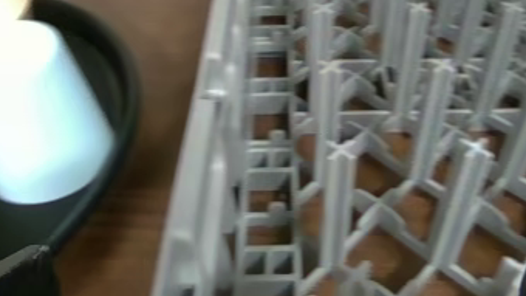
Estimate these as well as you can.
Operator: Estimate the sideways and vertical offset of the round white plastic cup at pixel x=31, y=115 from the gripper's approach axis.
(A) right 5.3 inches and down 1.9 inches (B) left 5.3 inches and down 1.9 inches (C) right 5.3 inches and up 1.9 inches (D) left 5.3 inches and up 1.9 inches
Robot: (B)
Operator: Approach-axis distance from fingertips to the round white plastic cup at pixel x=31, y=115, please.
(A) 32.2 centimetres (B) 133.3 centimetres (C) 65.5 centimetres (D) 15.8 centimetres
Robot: (D)
